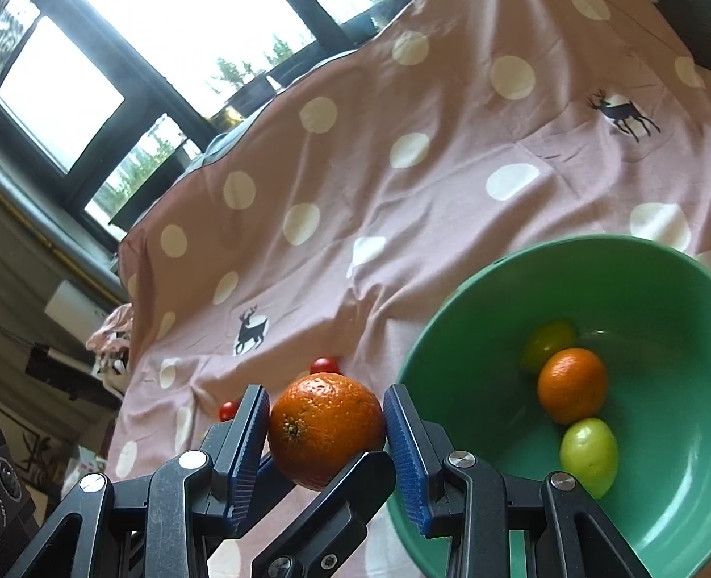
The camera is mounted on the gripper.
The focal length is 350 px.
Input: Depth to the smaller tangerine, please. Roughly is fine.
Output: 161 millimeters
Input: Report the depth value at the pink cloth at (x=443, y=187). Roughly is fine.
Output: 419 millimeters
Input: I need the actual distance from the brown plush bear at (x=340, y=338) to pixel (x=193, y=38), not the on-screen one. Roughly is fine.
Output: not in this picture
